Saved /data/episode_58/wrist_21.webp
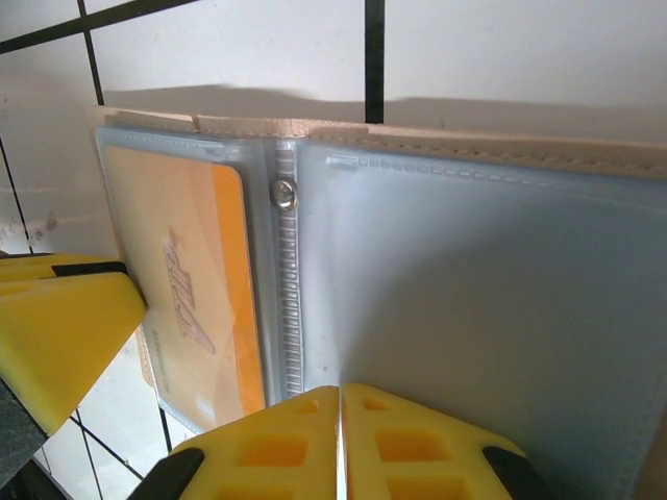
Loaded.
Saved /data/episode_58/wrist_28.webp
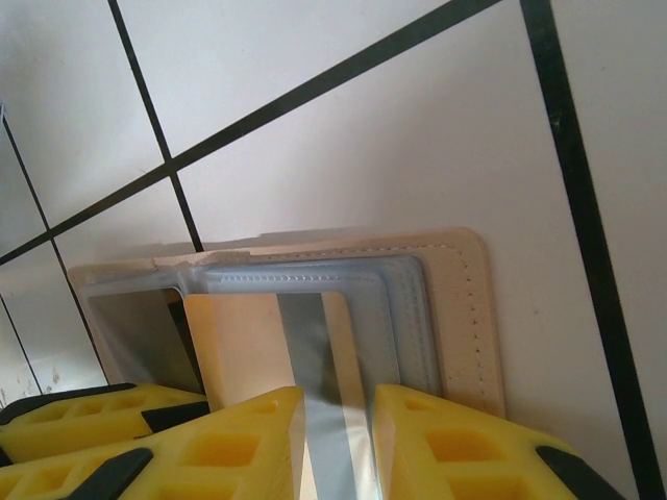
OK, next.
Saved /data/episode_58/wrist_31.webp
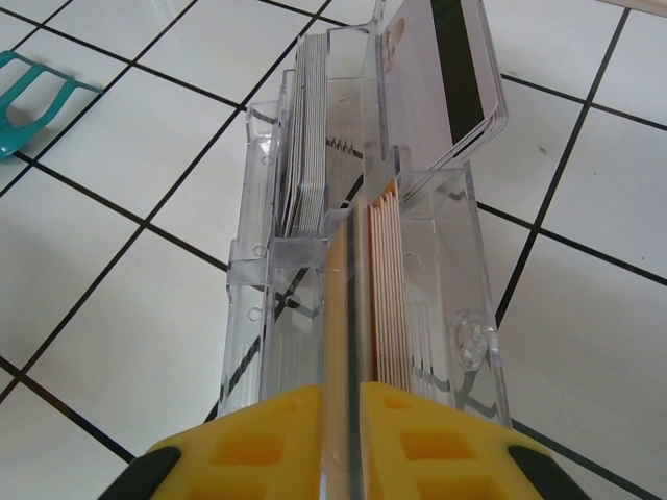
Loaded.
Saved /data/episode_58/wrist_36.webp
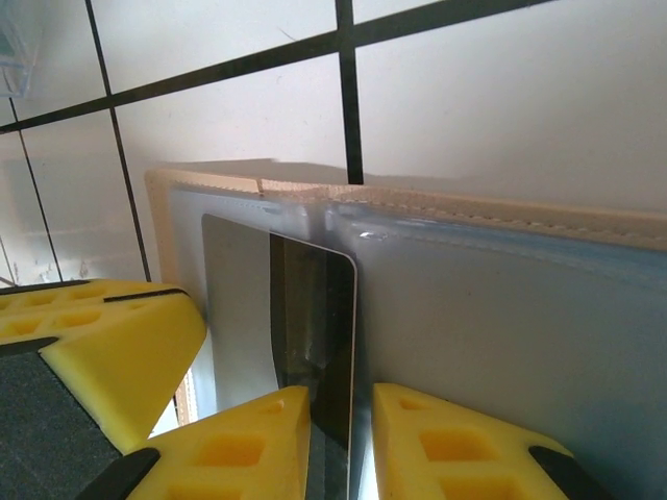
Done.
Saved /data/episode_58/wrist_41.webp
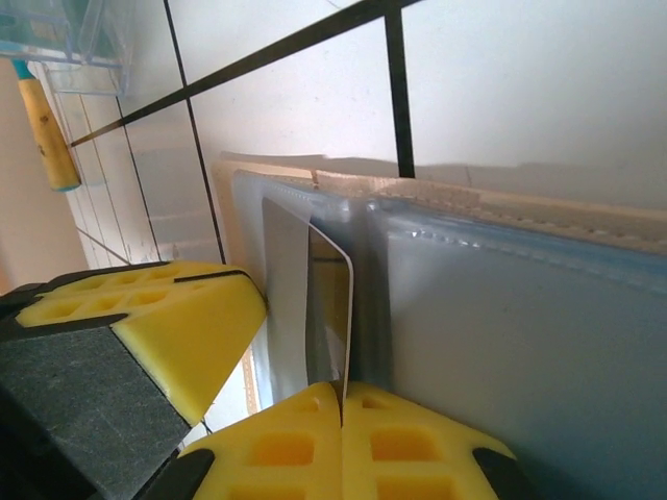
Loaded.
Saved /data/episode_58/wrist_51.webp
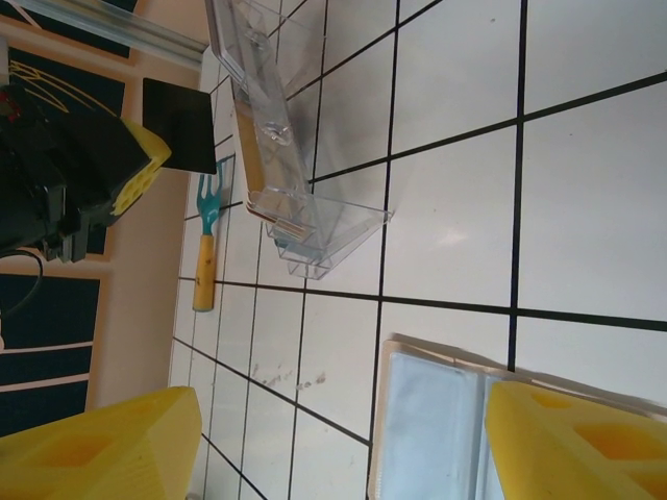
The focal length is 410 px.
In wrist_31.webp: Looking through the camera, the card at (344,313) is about 12.9 cm away.
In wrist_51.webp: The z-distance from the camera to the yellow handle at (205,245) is 54.5 cm.
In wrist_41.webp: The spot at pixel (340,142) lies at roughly 8.9 cm from the camera.
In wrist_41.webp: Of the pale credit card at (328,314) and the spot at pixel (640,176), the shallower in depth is the spot at pixel (640,176).
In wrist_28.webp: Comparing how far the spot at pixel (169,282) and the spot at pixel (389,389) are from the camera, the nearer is the spot at pixel (389,389).
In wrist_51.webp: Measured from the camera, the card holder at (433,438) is 22.9 cm away.
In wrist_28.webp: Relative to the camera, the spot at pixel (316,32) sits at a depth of 8.4 cm.
